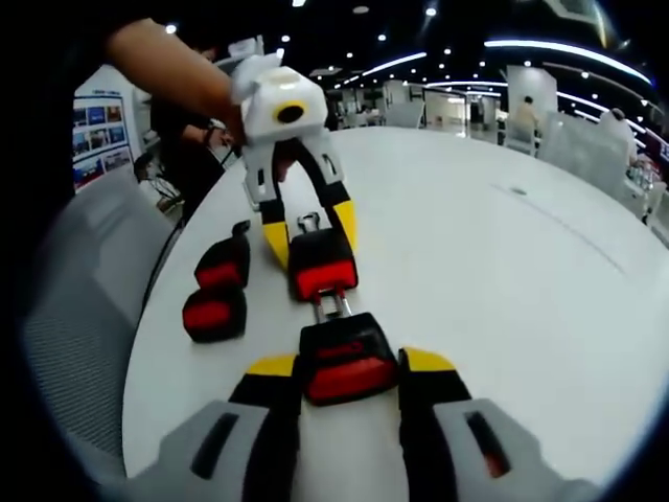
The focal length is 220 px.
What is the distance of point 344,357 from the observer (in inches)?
4.02

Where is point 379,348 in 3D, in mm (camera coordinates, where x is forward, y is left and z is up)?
(105, -20, -47)

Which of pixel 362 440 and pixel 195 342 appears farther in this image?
pixel 195 342

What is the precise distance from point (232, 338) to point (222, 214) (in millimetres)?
300

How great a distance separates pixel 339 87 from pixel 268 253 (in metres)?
6.36

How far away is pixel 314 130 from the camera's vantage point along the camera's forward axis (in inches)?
7.16

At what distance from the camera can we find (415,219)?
0.26 meters

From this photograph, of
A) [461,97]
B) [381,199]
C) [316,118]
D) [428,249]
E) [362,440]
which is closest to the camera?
[362,440]

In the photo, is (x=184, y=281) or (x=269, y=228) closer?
(x=269, y=228)

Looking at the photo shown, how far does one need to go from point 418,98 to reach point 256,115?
243.65 inches

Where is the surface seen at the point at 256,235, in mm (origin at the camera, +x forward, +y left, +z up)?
(276, 111, 28)

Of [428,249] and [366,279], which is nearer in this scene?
[366,279]

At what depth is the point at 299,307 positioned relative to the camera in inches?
6.63

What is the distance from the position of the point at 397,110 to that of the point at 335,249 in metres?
1.73

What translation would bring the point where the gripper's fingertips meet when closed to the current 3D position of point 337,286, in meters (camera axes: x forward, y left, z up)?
(0.043, 0.007, 0.039)

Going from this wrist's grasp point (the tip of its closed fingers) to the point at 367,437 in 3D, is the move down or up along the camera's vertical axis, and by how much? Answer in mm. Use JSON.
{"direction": "down", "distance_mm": 33}

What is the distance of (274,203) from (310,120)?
82mm

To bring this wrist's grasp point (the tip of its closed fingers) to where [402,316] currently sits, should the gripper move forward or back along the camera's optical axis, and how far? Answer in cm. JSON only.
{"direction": "forward", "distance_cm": 2.5}

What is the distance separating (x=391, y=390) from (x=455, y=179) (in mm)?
400

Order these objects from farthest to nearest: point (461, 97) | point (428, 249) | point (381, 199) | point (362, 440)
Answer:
point (461, 97) → point (381, 199) → point (428, 249) → point (362, 440)

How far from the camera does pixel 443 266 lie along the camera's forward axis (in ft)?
0.61

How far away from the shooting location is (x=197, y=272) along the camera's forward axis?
0.17 metres

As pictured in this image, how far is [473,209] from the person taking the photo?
267mm

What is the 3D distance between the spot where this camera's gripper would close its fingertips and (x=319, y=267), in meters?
0.07

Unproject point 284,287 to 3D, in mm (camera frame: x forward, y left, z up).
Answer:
(190, 50, -27)

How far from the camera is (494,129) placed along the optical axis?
3587mm

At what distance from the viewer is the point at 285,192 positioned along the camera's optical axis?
39.9 centimetres
